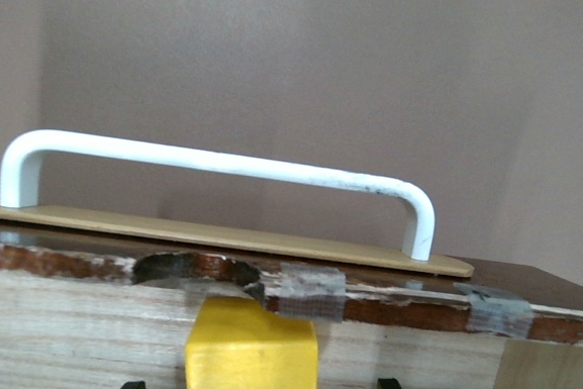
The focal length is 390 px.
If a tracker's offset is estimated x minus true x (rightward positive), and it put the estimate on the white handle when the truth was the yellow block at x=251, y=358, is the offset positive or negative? negative
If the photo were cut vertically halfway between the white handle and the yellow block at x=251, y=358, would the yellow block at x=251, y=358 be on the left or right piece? right
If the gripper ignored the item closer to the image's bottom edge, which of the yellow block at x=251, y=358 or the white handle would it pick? the white handle
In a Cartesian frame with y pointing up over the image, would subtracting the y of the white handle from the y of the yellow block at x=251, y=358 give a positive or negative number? negative
